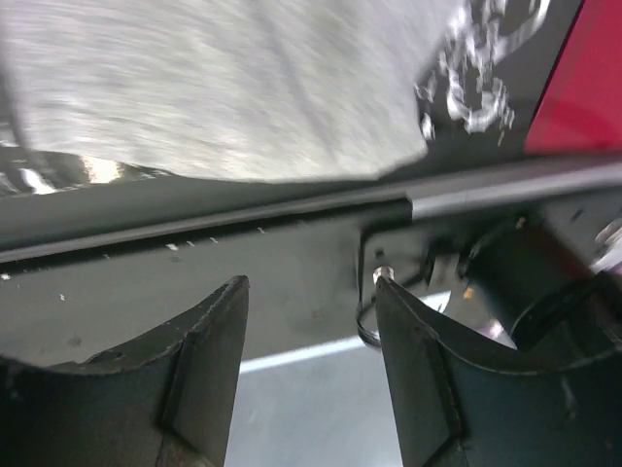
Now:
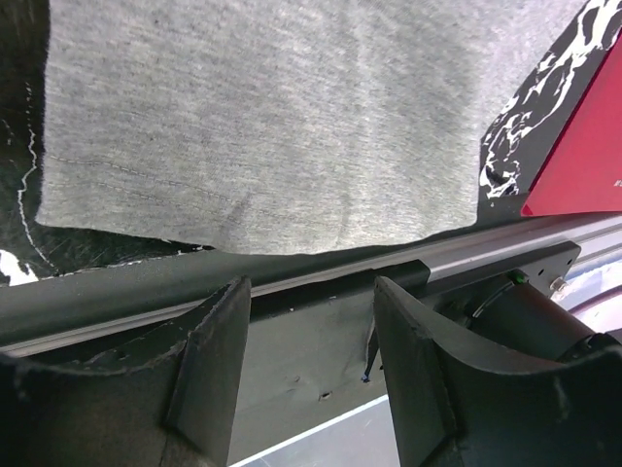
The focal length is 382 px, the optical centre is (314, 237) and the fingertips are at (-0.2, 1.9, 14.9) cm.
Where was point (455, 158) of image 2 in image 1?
[380, 88]
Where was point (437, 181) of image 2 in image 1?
[370, 112]
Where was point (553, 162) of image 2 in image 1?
[554, 90]
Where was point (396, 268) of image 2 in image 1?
[380, 204]
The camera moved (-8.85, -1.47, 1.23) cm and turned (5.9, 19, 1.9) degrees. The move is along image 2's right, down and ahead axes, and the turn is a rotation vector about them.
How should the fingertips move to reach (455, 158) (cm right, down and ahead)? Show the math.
In image 1: (380, 88)
Lens distortion: small
Corrected for the turn = (380, 88) rotated by (-5.9, -19, -1.9) degrees = (248, 132)
Parallax in x = 248 − 455 = -207 px
Pixels from centre = 248 − 314 = -66 px
Depth = (focal length × move right − pixels from centre × move ahead) / parallax = (382 × (-8.85) − (-66) × 1.23) / (-207) = (-3380.7 − (-81.18)) / (-207) = -3299.52 / (-207) = 15.9 cm
Right of the camera = (x − centre x) × depth / focal length = (455 − 314) × 15.9 / 382 = 5.9 cm
Down from the camera = (y − centre y) × depth / focal length = (158 − 237) × 15.9 / 382 = -3.3 cm
From the fingertips = (right, down, depth) − fingertips = (5.9, -3.3, 15.9) − (-0.2, 1.9, 14.9) = (6.1, -5.2, 1.0) cm
Between the fingers? no
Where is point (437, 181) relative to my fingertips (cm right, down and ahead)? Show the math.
In image 1: (370, 112)
Lens distortion: small
Corrected for the turn = (370, 112) rotated by (-5.9, -19, -1.9) degrees = (239, 154)
Parallax in x = 239 − 437 = -198 px
Pixels from centre = 239 − 314 = -75 px
Depth = (focal length × move right − pixels from centre × move ahead) / parallax = (382 × (-8.85) − (-75) × 1.23) / (-198) = (-3380.7 − (-92.25)) / (-198) = -3288.45 / (-198) = 16.6 cm
Right of the camera = (x − centre x) × depth / focal length = (437 − 314) × 16.6 / 382 = 5.3 cm
Down from the camera = (y − centre y) × depth / focal length = (181 − 237) × 16.6 / 382 = -2.4 cm
From the fingertips = (right, down, depth) − fingertips = (5.3, -2.4, 16.6) − (-0.2, 1.9, 14.9) = (5.5, -4.3, 1.7) cm
Between the fingers? no
